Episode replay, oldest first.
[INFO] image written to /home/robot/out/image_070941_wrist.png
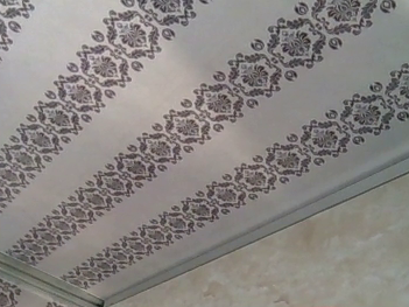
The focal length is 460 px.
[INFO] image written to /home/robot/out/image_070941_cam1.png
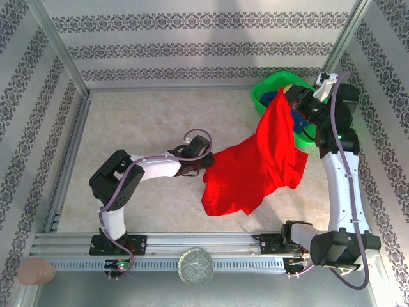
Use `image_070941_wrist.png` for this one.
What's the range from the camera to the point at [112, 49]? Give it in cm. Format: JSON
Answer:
{"result_cm": 54.4}
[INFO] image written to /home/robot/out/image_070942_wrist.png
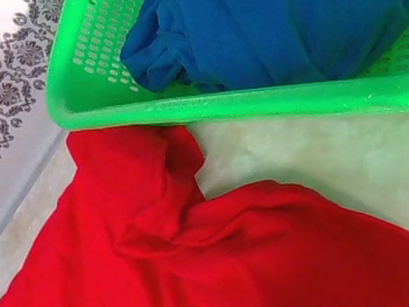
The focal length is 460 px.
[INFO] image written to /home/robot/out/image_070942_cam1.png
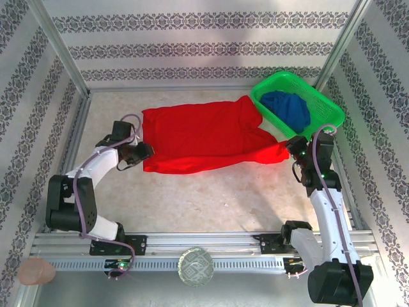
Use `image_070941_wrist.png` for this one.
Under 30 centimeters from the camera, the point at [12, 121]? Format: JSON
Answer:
{"result": false}
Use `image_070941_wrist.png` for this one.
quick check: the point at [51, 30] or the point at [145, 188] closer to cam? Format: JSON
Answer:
{"result": "point at [51, 30]"}
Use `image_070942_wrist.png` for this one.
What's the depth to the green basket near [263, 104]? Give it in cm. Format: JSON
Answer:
{"result_cm": 23.7}
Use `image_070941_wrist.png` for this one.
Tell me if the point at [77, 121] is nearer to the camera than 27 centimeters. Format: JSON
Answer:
{"result": false}
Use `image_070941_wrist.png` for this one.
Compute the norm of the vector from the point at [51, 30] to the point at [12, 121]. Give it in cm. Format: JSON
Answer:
{"result_cm": 17.5}
